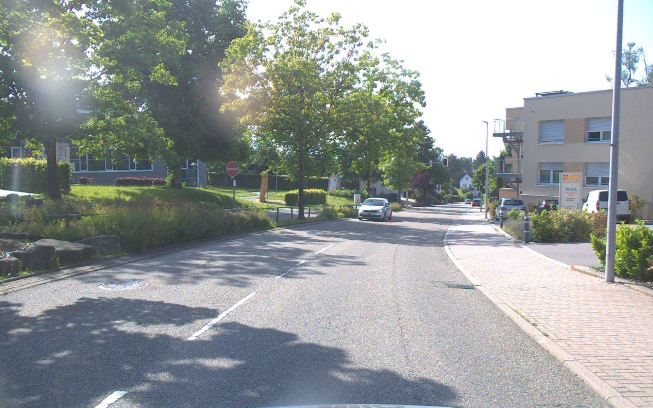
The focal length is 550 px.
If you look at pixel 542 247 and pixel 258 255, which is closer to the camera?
pixel 258 255

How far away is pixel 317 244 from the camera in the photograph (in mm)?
17672

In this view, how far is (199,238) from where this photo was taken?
692 inches

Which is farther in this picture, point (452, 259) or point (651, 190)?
point (651, 190)

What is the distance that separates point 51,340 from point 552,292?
24.4 feet

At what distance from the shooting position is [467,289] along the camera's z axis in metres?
9.79

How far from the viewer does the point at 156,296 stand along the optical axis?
8.27 metres

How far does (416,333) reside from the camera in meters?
6.38

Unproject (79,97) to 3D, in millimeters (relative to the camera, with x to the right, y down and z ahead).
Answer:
(-11526, -4489, 25050)

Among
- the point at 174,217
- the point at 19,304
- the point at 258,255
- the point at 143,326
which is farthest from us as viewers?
the point at 174,217

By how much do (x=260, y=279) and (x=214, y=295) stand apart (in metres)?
1.79

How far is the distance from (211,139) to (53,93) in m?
18.6

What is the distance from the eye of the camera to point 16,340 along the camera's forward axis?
5.79 metres

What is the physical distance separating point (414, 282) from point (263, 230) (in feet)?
42.4

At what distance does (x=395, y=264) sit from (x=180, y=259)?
5.08 m

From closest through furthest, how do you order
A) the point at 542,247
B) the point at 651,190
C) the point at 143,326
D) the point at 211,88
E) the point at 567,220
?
the point at 143,326 → the point at 542,247 → the point at 567,220 → the point at 651,190 → the point at 211,88

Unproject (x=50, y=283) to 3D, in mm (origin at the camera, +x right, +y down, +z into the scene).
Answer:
(-4742, 1324, 9263)

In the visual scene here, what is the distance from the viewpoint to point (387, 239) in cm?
2048

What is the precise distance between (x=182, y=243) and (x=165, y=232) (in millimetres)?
1052

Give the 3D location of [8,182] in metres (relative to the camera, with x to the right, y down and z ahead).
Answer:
(-21.88, -1.18, 37.17)

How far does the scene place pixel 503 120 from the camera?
1705 inches

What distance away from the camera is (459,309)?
788cm

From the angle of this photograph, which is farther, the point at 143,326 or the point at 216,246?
the point at 216,246
